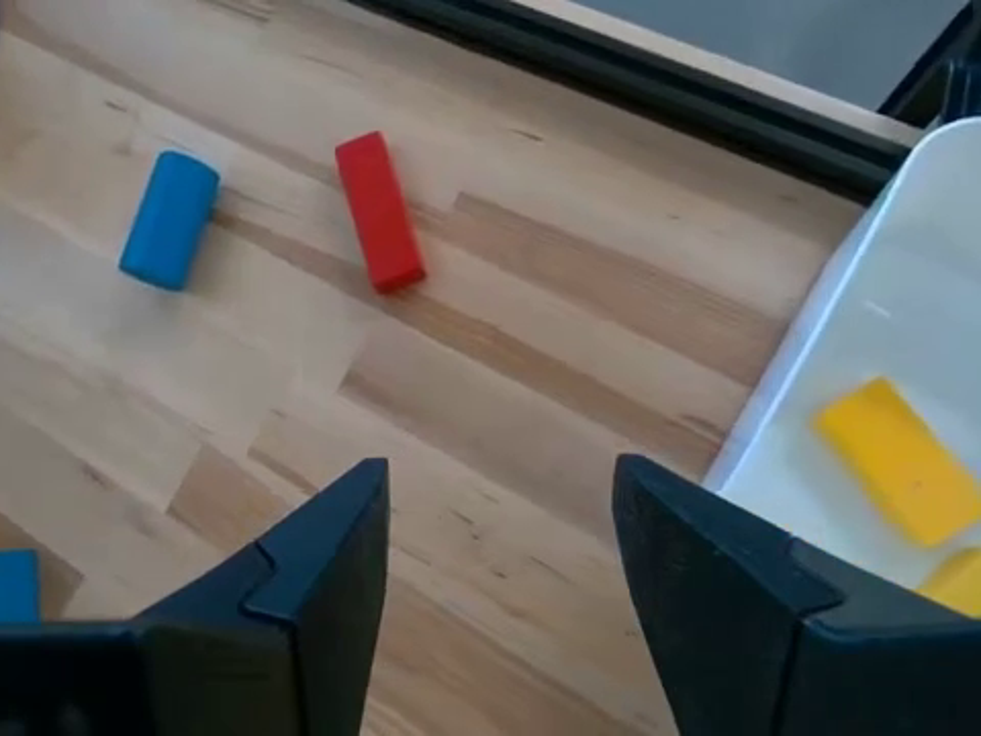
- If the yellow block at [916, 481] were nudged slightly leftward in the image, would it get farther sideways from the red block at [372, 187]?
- no
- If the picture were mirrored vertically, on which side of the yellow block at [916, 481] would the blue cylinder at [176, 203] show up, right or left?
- left
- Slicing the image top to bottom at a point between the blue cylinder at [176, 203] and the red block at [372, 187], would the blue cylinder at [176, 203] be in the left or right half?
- left
